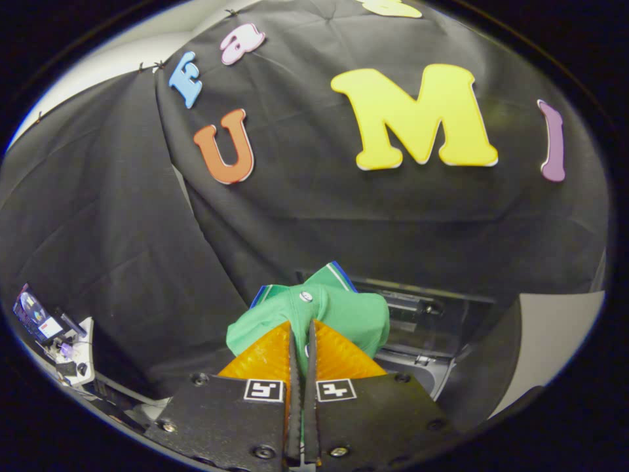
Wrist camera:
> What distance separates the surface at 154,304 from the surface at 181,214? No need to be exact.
58 cm
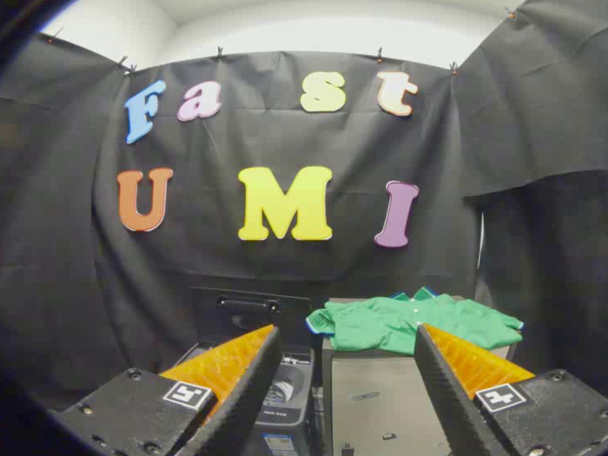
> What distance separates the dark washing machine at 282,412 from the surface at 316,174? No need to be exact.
93 cm
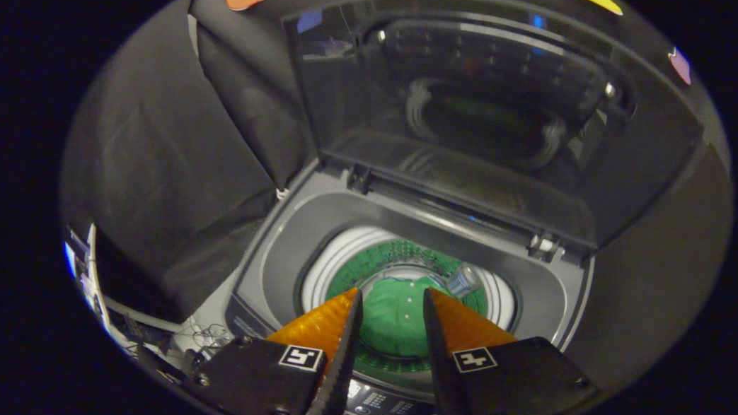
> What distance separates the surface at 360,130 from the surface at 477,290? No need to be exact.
25 cm
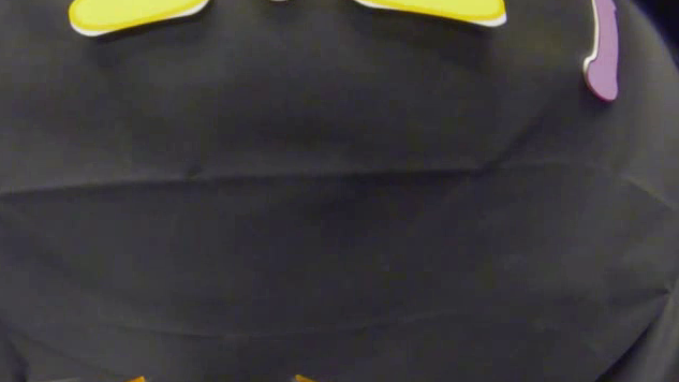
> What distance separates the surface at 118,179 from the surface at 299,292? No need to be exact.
26 cm
